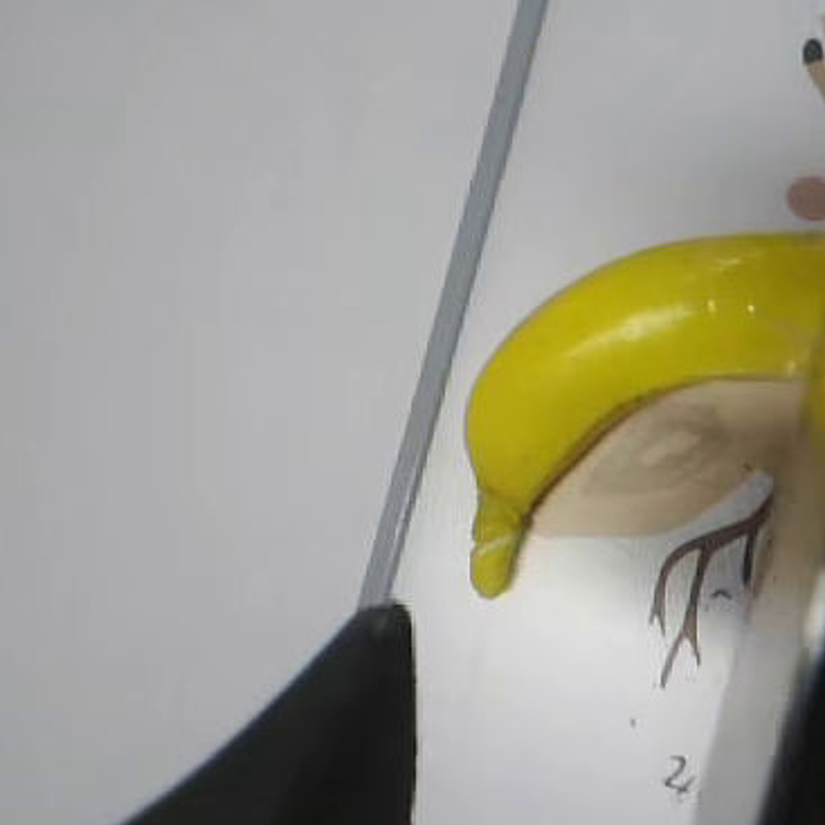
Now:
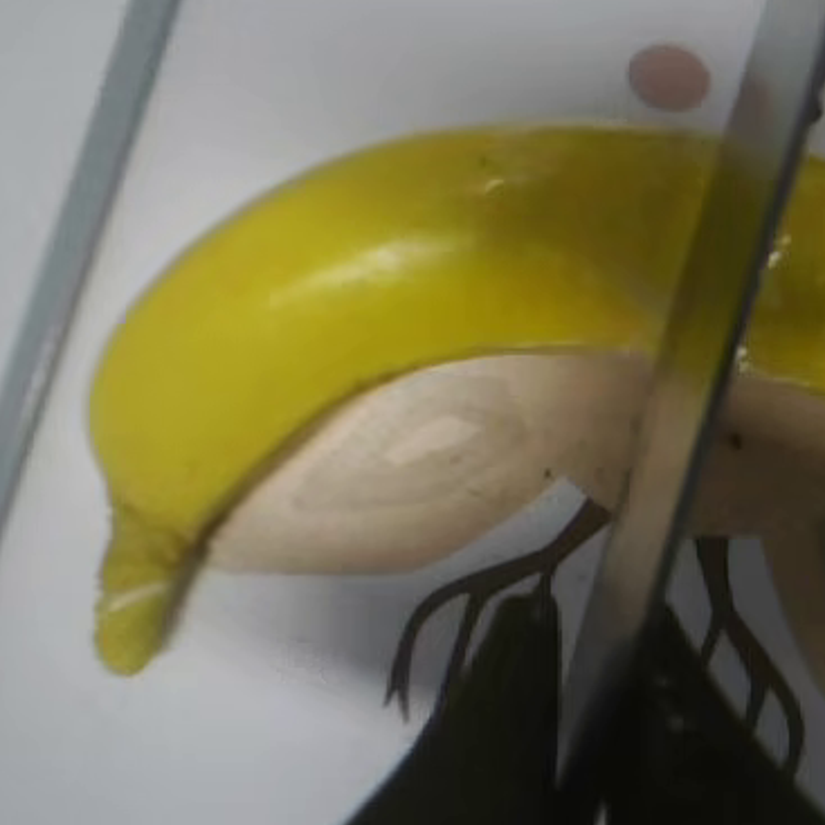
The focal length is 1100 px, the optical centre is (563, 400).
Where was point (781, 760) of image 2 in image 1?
out of view
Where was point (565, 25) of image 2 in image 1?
[747, 175]
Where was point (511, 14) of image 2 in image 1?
[711, 171]
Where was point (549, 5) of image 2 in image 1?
[736, 163]
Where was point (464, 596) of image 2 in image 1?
[697, 551]
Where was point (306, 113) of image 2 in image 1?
[584, 244]
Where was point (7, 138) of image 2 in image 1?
[408, 274]
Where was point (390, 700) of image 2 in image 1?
[652, 621]
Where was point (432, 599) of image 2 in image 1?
[676, 552]
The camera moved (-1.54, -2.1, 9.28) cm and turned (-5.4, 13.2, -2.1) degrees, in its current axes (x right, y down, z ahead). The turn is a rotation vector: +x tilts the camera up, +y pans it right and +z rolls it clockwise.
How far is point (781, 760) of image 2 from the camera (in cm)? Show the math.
Match in image 1: out of view, so can't triangulate
Depth by eye ≈ 18.1 cm
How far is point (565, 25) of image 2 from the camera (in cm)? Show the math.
Match in image 1: (747, 175)
Lens distortion: small
Without the rotation = (747, 175) rotated by (5.4, -13.2, 2.1) degrees = (503, 70)
Parallax in x = 503 − 565 = -62 px
Pixels from centre = 503 − 563 = -60 px
Depth = (focal length × move right − pixels from centre × move ahead) / parallax = (1100 × (-1.54) − (-60) × 9.28) / (-62) = (-1694 − (-556.8)) / (-62) = -1137.2 / (-62) = 18.3 cm
